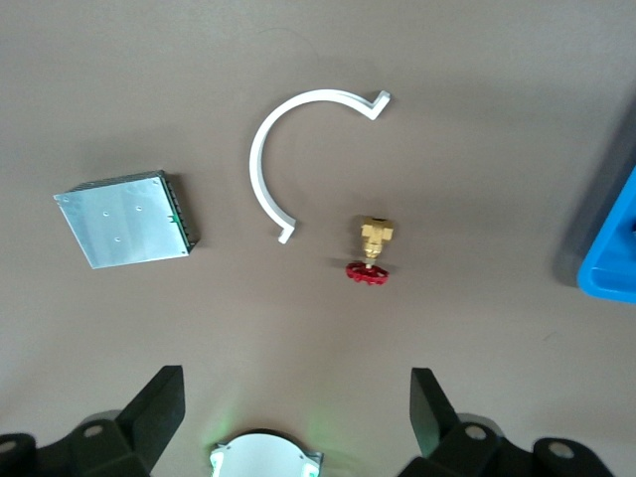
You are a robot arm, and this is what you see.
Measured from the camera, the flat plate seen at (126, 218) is 0.43m away.
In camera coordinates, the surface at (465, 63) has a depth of 0.38m.
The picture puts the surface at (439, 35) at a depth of 0.37m.
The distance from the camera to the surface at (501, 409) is 0.59m.
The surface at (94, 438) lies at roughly 0.10m from the camera.
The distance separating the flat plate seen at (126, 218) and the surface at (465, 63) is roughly 0.40m.
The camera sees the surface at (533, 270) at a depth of 0.48m.
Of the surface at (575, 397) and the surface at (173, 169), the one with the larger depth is the surface at (575, 397).
